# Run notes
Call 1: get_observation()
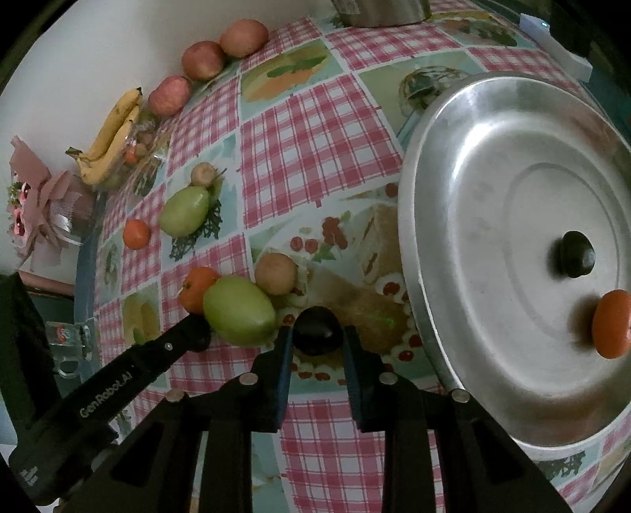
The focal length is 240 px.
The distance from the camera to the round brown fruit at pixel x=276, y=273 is fourteen centimetres.
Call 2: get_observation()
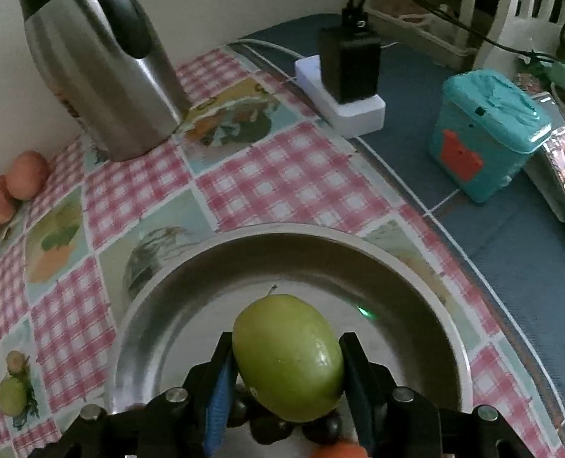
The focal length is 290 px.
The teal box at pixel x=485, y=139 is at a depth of sixteen centimetres.
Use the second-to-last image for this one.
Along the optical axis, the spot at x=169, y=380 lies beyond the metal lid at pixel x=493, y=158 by eight centimetres.
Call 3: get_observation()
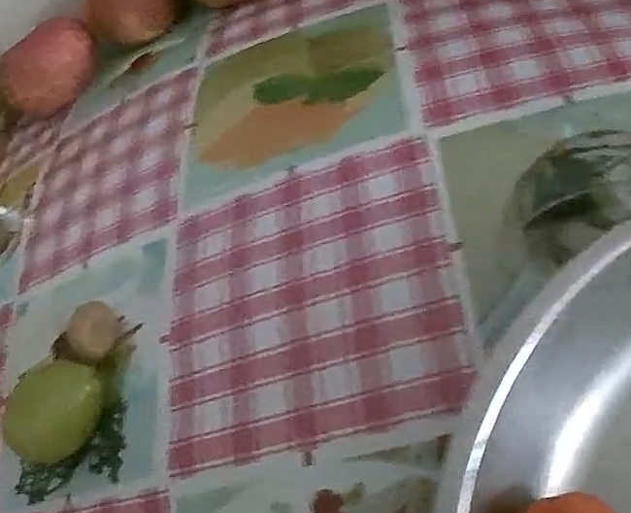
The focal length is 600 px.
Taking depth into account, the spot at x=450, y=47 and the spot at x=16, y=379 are twenty-seven centimetres apart.
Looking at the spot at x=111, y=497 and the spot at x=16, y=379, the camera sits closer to the spot at x=111, y=497.
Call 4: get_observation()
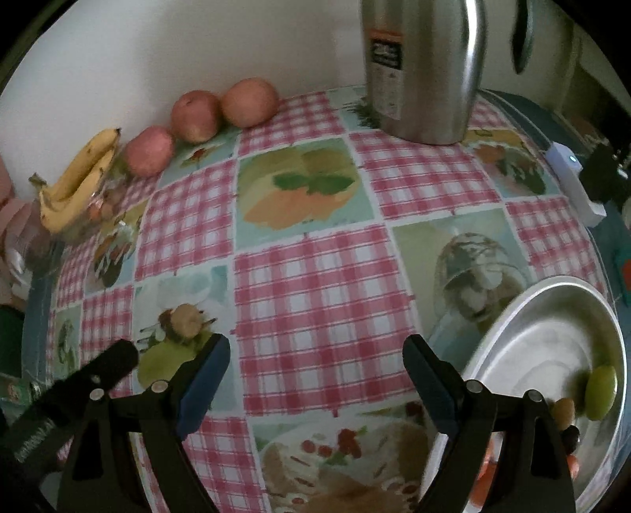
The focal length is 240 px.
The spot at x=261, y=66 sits twenty-three centimetres from the camera.
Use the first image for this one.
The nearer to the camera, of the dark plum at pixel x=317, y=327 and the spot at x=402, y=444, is the spot at x=402, y=444.
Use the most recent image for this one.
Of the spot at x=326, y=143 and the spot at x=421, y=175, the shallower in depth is the spot at x=421, y=175.
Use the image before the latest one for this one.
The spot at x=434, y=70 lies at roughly twenty-seven centimetres from the camera.
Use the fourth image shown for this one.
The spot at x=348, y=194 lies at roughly nineteen centimetres from the camera.
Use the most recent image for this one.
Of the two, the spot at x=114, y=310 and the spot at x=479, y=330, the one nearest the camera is the spot at x=479, y=330.
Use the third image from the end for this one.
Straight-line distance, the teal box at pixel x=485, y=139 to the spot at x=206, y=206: twenty-two centimetres.
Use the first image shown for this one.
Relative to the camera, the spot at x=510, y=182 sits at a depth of ten centimetres.
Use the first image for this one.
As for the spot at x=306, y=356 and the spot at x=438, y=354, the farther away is the spot at x=306, y=356.
